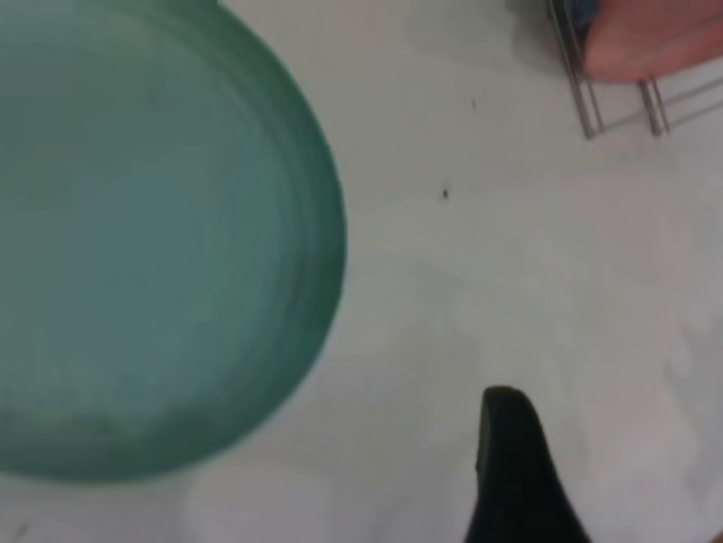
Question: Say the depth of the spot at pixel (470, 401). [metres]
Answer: About 0.368 metres

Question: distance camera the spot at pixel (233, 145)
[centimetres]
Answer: About 30.8 centimetres

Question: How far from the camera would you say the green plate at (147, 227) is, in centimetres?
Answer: About 28.1 centimetres

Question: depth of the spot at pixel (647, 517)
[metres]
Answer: About 0.442 metres

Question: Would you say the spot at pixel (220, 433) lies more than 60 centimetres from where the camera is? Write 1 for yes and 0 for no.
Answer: 0

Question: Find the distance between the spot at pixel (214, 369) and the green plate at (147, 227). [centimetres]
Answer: About 6.4 centimetres

